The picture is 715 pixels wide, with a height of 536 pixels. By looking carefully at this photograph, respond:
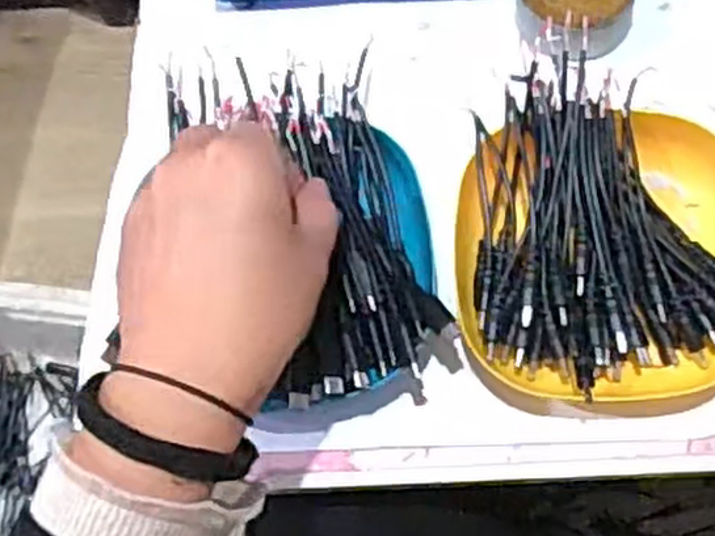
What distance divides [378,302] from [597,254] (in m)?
0.102

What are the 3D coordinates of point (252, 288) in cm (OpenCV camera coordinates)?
(-3.4, 0.7, 33.3)

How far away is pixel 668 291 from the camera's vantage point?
0.400 m

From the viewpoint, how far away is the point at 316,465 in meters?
0.425

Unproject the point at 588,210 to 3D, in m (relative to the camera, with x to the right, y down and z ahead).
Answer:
(0.108, -0.027, 0.414)

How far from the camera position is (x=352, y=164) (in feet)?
1.437

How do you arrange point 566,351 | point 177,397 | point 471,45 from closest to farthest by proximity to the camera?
1. point 177,397
2. point 566,351
3. point 471,45

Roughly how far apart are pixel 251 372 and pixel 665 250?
0.196m

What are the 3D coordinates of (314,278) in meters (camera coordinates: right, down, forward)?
(-0.014, 0.004, 0.358)

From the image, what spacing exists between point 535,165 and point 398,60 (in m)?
0.103

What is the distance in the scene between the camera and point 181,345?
1.073 feet

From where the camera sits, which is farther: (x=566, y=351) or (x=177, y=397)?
(x=566, y=351)

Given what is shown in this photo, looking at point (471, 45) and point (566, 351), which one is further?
point (471, 45)

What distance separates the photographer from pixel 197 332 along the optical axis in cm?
32.7

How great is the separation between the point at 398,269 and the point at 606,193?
10.3cm

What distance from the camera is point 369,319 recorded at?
0.410 m

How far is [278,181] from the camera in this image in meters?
0.354

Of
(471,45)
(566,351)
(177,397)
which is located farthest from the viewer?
(471,45)

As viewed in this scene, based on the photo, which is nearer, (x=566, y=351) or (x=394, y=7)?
(x=566, y=351)

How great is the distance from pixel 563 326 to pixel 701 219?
0.315ft

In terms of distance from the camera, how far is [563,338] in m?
0.396

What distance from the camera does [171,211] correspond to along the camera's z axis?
1.126 feet
